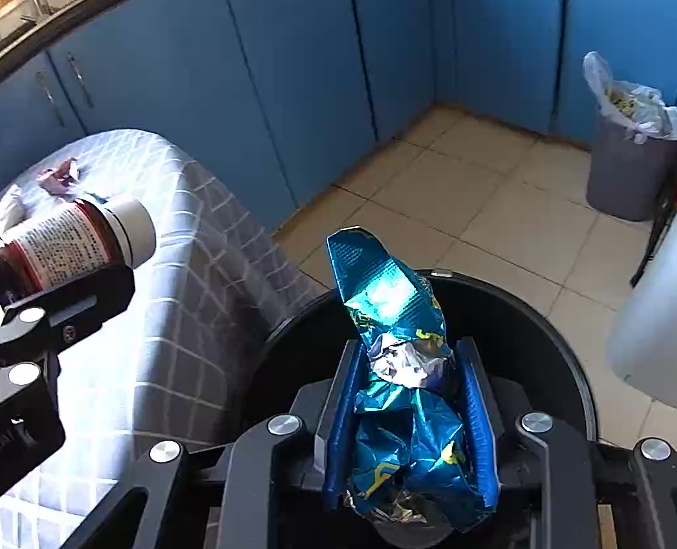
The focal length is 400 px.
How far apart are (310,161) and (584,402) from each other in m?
0.99

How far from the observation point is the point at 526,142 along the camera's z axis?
1.17 metres

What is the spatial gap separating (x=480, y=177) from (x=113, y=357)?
111.6 cm

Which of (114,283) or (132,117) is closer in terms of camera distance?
(114,283)

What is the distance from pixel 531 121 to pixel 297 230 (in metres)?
0.84

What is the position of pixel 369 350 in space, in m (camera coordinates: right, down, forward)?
(0.008, 0.021, 0.107)

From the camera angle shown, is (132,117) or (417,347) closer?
(417,347)

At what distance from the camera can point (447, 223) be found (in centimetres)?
102.5

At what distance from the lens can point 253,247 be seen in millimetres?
430

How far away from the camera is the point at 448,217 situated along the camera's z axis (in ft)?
3.40

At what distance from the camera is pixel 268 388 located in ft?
0.87

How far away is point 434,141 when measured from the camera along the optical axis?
1262mm

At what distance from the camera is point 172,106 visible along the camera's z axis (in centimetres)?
70.8

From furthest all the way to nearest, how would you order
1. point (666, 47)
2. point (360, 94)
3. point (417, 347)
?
1. point (360, 94)
2. point (666, 47)
3. point (417, 347)

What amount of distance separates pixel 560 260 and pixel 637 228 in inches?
11.02

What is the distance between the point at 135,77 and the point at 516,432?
0.80m

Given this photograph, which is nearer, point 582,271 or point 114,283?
point 114,283

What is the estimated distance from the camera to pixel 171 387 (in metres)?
0.20

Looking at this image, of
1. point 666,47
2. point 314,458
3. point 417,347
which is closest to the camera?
point 314,458

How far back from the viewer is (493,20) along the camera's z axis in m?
0.96

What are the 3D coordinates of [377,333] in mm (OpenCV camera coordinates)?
(10, 16, 109)

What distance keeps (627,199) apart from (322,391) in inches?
42.56

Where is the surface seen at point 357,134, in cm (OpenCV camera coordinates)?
(4.9, -42.7, 115.8)
